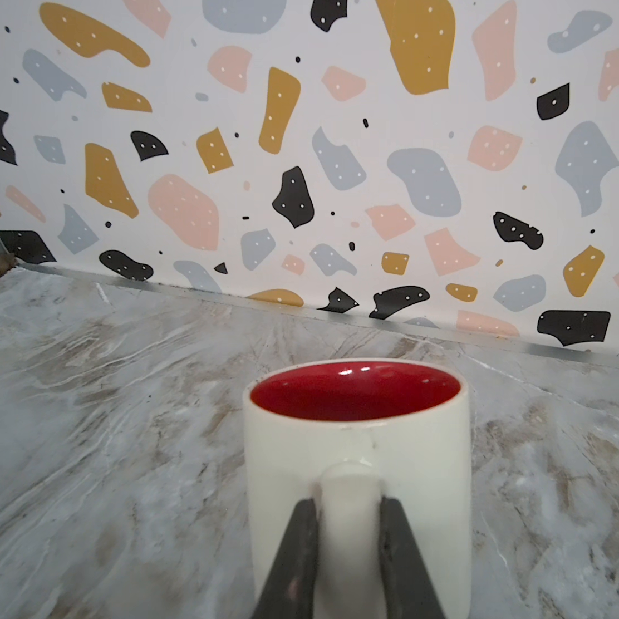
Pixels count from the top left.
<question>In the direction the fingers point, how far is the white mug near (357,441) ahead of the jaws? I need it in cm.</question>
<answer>approx. 0.7cm</answer>
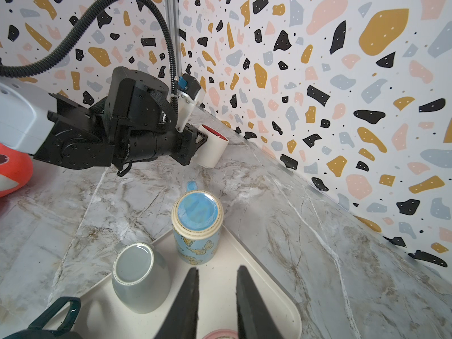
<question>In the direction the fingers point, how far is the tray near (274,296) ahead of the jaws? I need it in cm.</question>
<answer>approx. 14.5cm</answer>
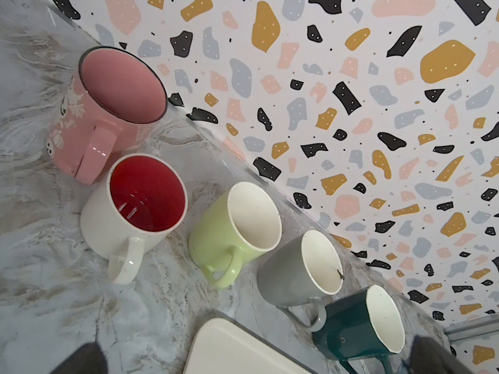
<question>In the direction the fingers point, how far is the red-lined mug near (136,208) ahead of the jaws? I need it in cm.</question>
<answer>approx. 25.9cm</answer>
